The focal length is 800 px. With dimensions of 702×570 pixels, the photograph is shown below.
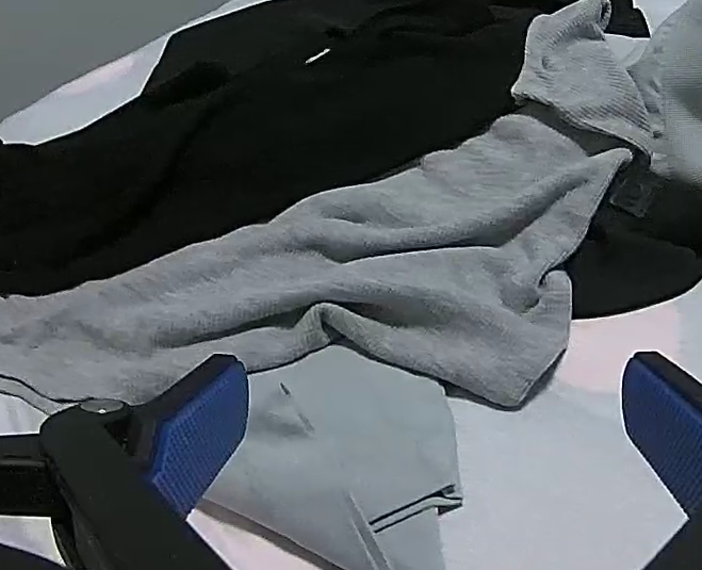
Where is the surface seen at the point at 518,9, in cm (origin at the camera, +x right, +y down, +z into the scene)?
(11.8, -19.7, 54.1)

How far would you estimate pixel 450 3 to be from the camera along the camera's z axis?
18.62 inches

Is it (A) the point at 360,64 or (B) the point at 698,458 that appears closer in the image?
(B) the point at 698,458

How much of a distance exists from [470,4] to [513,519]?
329 millimetres

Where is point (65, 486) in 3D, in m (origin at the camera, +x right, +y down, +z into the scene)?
(-0.033, 0.024, 0.087)

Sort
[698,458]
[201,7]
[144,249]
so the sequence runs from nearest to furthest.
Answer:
[698,458] < [144,249] < [201,7]

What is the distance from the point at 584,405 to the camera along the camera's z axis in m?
0.308

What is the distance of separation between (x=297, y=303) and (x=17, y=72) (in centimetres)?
112.5

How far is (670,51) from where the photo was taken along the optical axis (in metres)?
0.374

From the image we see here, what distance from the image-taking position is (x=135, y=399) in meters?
0.326

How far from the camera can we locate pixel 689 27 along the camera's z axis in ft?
1.217

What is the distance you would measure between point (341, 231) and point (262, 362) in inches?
3.02

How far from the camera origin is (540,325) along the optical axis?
337 millimetres

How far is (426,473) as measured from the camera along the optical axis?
0.284m

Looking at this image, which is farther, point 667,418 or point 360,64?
point 360,64

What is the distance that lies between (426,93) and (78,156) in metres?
0.203

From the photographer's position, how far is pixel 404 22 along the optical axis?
0.461 meters

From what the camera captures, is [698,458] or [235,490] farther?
[235,490]

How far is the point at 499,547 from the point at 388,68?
273 mm

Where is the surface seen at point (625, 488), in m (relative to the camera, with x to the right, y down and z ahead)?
(0.098, 0.077, 0.276)

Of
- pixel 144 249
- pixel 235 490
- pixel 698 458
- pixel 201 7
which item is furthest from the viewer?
pixel 201 7

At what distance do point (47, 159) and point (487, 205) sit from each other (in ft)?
0.843

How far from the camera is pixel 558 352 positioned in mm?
324
